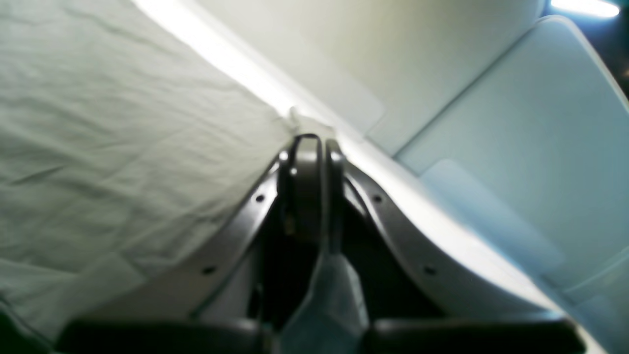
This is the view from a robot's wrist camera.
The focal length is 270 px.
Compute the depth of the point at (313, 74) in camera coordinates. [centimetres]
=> 68.5
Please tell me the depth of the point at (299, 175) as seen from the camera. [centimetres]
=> 9.6
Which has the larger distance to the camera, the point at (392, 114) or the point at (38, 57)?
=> point at (392, 114)
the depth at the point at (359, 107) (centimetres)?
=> 71.5
